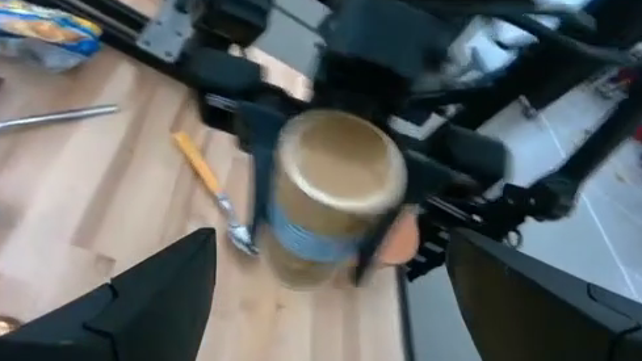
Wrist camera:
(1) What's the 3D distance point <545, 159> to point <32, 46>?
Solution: 4001 mm.
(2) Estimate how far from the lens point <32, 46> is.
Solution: 422 mm.
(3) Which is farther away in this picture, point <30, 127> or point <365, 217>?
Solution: Point <30, 127>.
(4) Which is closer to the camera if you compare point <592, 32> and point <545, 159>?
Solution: Point <592, 32>.
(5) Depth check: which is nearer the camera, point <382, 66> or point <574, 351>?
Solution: Point <574, 351>.
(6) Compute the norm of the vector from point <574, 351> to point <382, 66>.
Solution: 159 mm.
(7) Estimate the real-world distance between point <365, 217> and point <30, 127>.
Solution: 383 mm.
